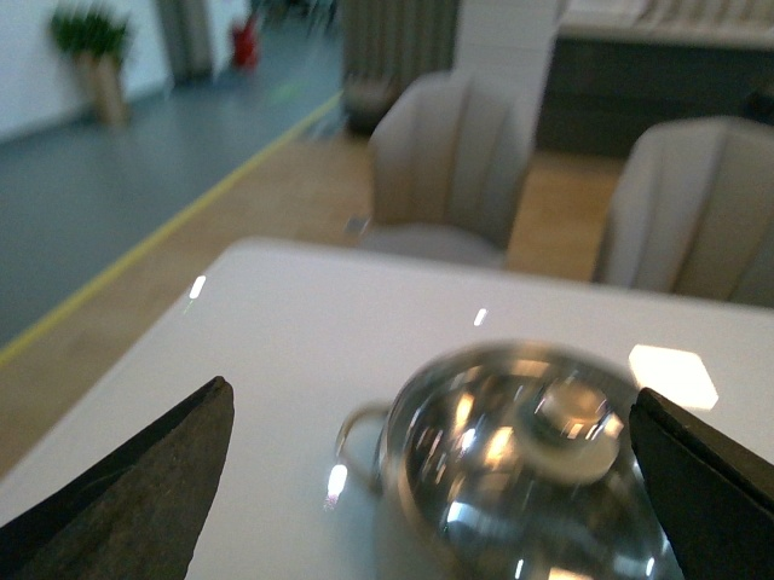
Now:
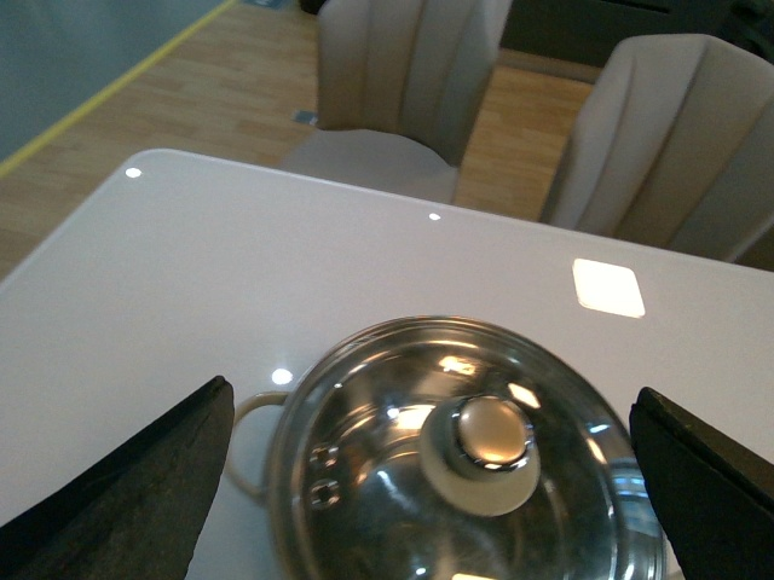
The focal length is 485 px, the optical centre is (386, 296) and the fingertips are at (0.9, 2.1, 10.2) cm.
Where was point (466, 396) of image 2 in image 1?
[546, 385]
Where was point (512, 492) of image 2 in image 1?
[595, 457]
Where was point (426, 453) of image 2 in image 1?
[520, 431]
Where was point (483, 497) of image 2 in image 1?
[571, 462]
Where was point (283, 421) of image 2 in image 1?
[389, 421]
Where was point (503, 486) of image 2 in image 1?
[587, 451]
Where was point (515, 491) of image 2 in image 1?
[598, 456]
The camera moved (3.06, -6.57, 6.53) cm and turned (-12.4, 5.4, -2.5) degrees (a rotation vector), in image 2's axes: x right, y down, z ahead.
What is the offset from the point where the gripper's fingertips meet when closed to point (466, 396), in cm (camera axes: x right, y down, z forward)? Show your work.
Match in image 1: (546, 385)
Lens distortion: small
Corrected for the turn = (546, 385) rotated by (12.4, -5.4, 2.5) degrees = (493, 284)
Disparity in y = 284 - 396 = -112 px
Pixels from centre = 284 - 296 = -12 px
Depth = (focal length * move down - pixels from centre * move ahead) / disparity = (485 * (-6.57) - (-12) * 6.53) / (-112) = (-3186.45 - (-78.36)) / (-112) = -3108.09 / (-112) = 27.8 cm
Right of the camera = (x - centre x) * depth / focal length = (466 - 386) * 27.8 / 485 = 4.6 cm
Down from the camera = (y - centre y) * depth / focal length = (396 - 296) * 27.8 / 485 = 5.7 cm
From the fingertips = (right, down, depth) - fingertips = (4.6, 5.7, 27.8) - (0.9, 2.1, 10.2) = (3.7, 3.6, 17.6) cm
Would closing now pinch that exact spot? no
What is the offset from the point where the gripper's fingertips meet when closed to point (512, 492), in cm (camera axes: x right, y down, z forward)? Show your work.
Match in image 1: (595, 457)
Lens distortion: small
Corrected for the turn = (595, 457) rotated by (12.4, -5.4, 2.5) degrees = (530, 350)
Disparity in y = 350 - 492 = -142 px
Pixels from centre = 350 - 296 = 54 px
Depth = (focal length * move down - pixels from centre * move ahead) / disparity = (485 * (-6.57) - 54 * 6.53) / (-142) = (-3186.45 - 352.62) / (-142) = -3539.07 / (-142) = 24.9 cm
Right of the camera = (x - centre x) * depth / focal length = (512 - 386) * 24.9 / 485 = 6.5 cm
Down from the camera = (y - centre y) * depth / focal length = (492 - 296) * 24.9 / 485 = 10.1 cm
From the fingertips = (right, down, depth) - fingertips = (6.5, 10.1, 24.9) - (0.9, 2.1, 10.2) = (5.6, 8.0, 14.7) cm
Would closing now pinch that exact spot? no
